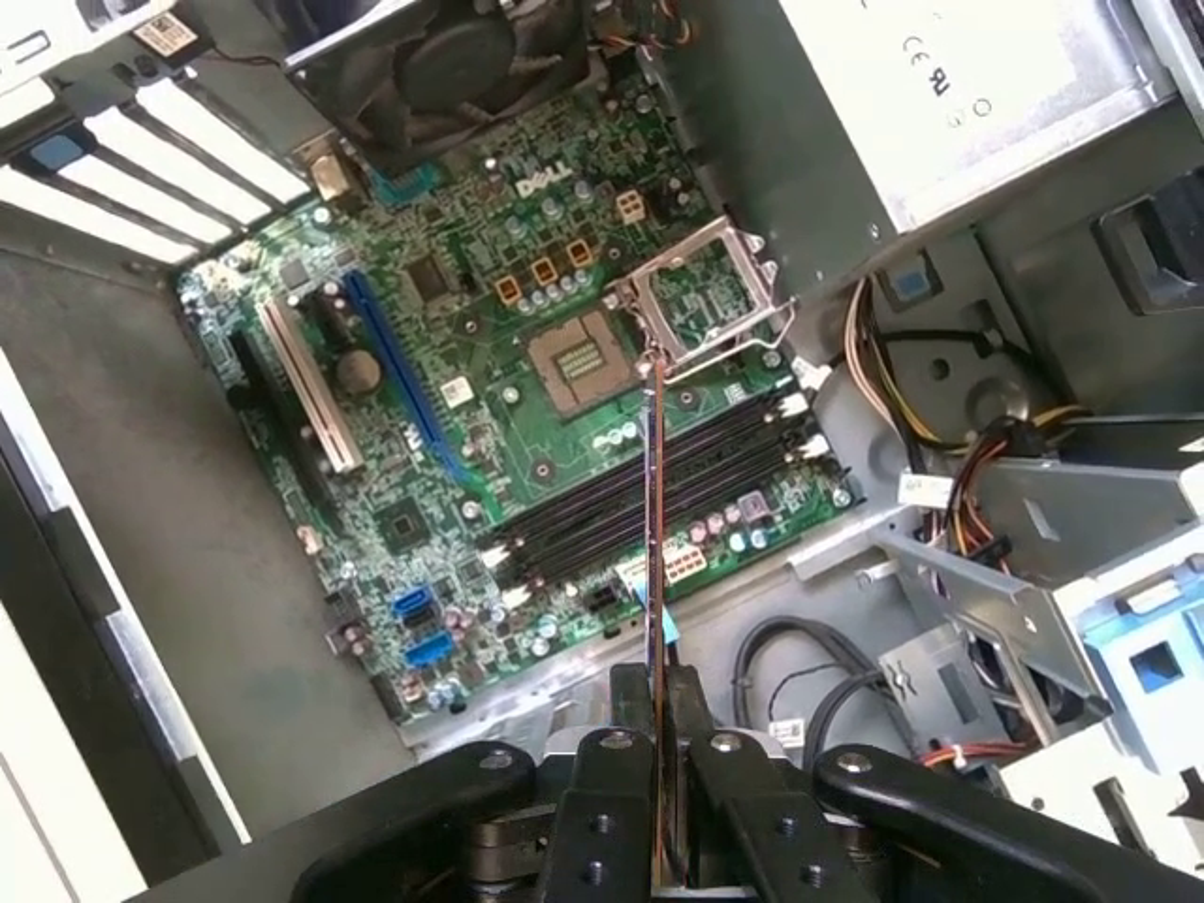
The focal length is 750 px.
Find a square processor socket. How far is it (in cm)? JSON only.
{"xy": [578, 356], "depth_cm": 34.6}
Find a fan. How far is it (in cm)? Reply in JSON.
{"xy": [444, 70], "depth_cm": 24.6}
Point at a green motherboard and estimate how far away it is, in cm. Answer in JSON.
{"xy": [424, 352], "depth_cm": 35.0}
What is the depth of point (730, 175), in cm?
32.2
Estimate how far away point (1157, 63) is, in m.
0.196
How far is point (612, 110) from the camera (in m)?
0.340
